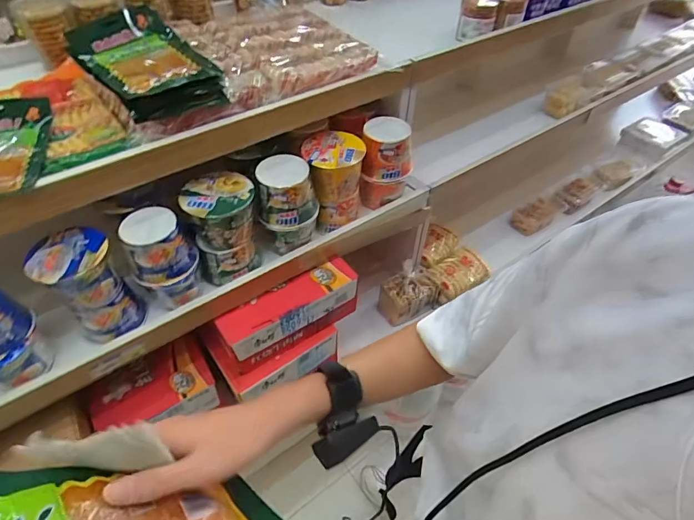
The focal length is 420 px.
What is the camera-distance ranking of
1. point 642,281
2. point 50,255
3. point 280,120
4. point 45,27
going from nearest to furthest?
point 642,281 → point 50,255 → point 280,120 → point 45,27

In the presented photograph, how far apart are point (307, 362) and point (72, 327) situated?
1.749 ft

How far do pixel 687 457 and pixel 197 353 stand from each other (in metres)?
1.014

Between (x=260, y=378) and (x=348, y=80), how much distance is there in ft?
2.365

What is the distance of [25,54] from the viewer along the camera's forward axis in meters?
1.014

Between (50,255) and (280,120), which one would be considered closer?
(50,255)

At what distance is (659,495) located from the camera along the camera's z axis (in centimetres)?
19.4

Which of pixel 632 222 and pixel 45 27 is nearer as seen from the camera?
pixel 632 222

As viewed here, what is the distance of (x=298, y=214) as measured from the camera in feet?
3.025

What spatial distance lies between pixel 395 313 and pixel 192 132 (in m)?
0.772

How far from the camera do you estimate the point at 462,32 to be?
1.107m

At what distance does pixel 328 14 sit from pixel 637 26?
4.779ft

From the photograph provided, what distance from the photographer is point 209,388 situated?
1006 mm

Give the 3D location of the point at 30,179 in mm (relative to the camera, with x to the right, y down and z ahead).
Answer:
(-525, -133, 690)

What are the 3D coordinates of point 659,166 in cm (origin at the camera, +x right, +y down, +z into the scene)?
(138.8, -41.6, 184.6)

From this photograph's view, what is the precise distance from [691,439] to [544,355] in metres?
0.116

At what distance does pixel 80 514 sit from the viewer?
0.955 ft

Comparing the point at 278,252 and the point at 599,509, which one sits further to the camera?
the point at 278,252

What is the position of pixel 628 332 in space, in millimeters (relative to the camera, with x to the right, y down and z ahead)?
(164, 43, 243)

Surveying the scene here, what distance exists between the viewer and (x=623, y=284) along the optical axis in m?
0.257

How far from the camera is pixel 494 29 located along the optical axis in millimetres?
1082

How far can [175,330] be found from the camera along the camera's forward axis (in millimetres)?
891

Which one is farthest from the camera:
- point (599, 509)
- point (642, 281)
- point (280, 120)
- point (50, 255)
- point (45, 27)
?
point (45, 27)
